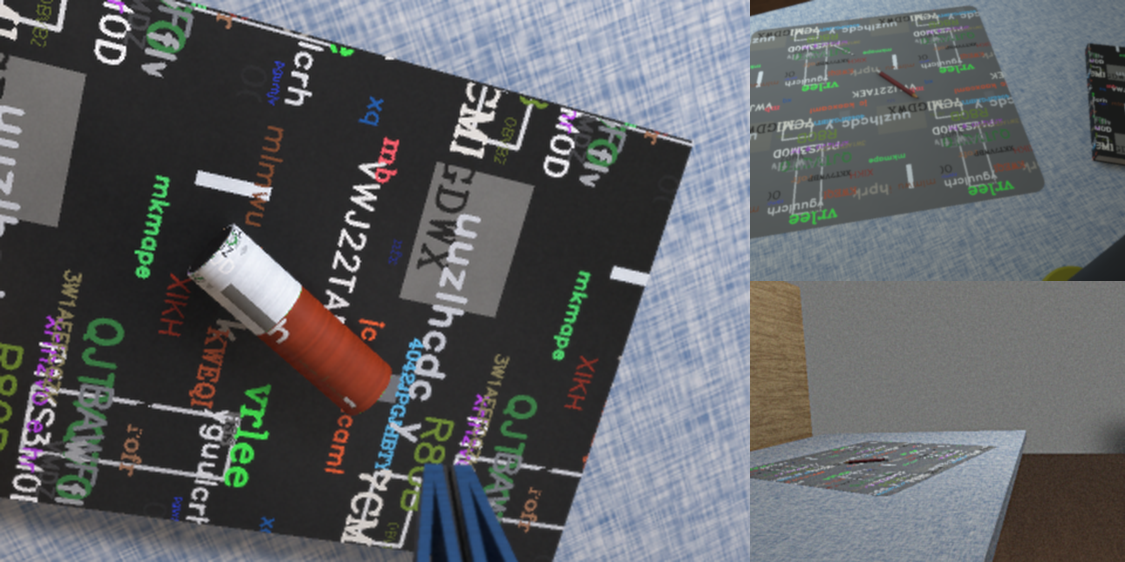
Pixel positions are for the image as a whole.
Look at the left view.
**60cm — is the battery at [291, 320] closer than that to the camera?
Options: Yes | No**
Yes

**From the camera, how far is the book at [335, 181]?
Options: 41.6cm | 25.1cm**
25.1cm

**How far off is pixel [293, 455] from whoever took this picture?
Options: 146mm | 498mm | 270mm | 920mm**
270mm

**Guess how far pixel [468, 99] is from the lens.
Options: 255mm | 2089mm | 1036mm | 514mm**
255mm

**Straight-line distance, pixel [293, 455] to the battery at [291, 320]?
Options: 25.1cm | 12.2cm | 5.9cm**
5.9cm

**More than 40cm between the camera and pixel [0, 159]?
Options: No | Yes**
No

